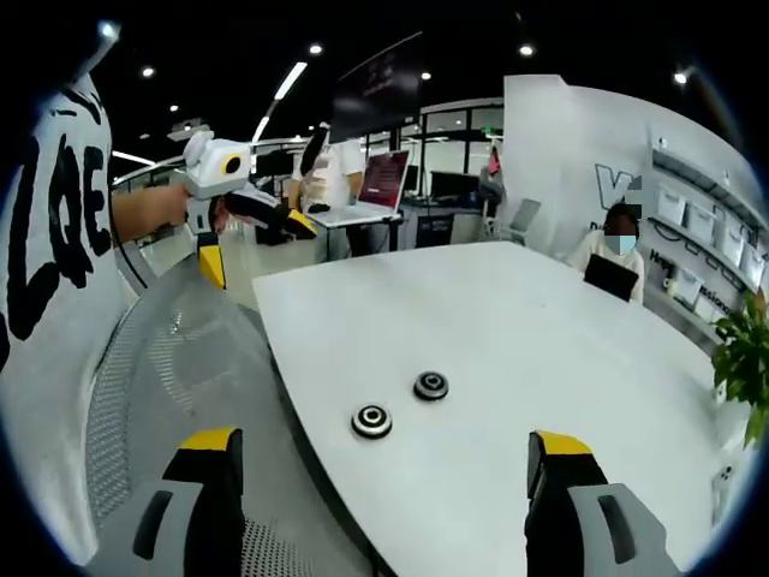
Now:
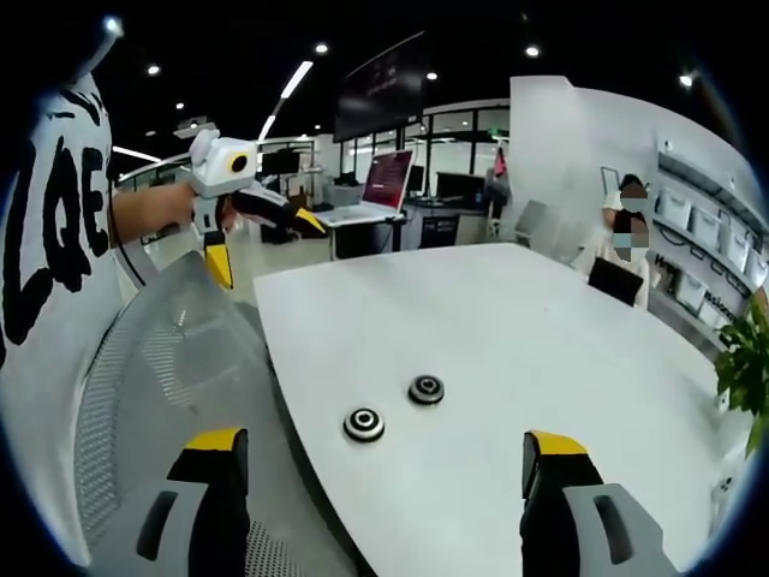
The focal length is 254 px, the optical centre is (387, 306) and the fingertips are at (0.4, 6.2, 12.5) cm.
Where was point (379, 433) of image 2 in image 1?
[387, 429]
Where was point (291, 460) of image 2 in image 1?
[298, 458]
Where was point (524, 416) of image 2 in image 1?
[526, 414]
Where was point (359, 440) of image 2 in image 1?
[367, 437]
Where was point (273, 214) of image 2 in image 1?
[266, 215]
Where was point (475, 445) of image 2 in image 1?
[479, 439]
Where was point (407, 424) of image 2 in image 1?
[414, 421]
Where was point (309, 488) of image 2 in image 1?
[318, 485]
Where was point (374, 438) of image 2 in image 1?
[381, 434]
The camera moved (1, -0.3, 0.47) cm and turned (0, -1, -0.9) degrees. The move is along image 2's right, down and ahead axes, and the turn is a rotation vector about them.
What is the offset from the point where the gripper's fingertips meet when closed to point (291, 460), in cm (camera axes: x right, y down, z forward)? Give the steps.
Same point in image 1: (298, 458)
Lens distortion: too large to triangulate
Depth ≈ 22.3 cm
Right of the camera ≈ -10.3 cm
Down from the camera ≈ 16.6 cm
From the fingertips = (right, down, depth) − fingertips = (-10.3, 16.6, 22.3) − (0.4, 6.2, 12.5) = (-10.7, 10.4, 9.8) cm
Between the fingers? no
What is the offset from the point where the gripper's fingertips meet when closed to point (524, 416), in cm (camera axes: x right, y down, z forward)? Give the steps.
Same point in image 1: (526, 414)
Lens distortion: too large to triangulate
Depth ≈ 27.5 cm
Right of the camera ≈ 18.0 cm
Down from the camera ≈ 14.4 cm
From the fingertips = (right, down, depth) − fingertips = (18.0, 14.4, 27.5) − (0.4, 6.2, 12.5) = (17.6, 8.2, 15.0) cm
Between the fingers? no
